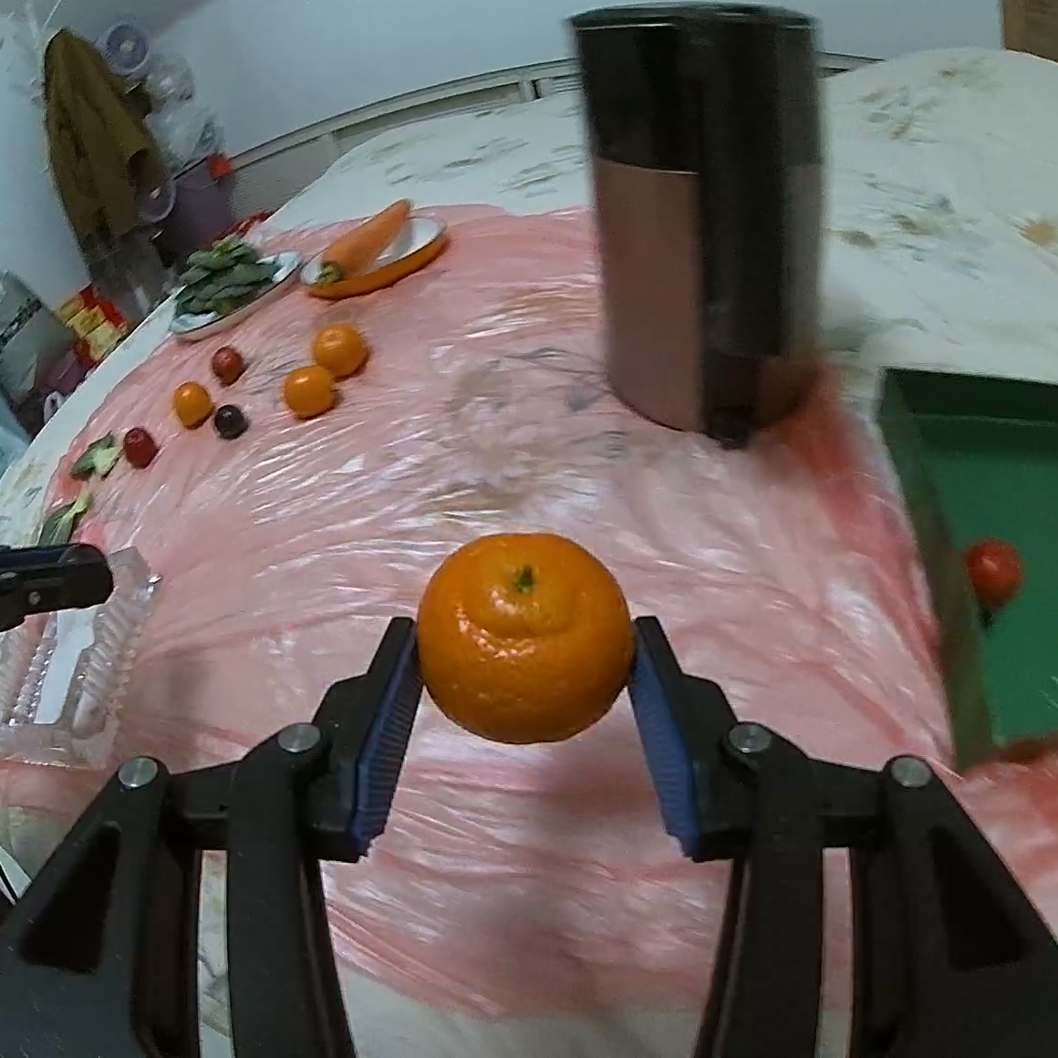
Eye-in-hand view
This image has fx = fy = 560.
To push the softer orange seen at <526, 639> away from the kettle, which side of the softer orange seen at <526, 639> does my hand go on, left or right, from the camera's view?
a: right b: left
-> a
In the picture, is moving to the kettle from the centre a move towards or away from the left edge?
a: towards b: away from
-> b
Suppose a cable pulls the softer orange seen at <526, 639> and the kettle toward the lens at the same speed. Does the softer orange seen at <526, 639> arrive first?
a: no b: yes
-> b
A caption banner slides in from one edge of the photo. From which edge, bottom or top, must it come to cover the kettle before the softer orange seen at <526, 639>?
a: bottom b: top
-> b
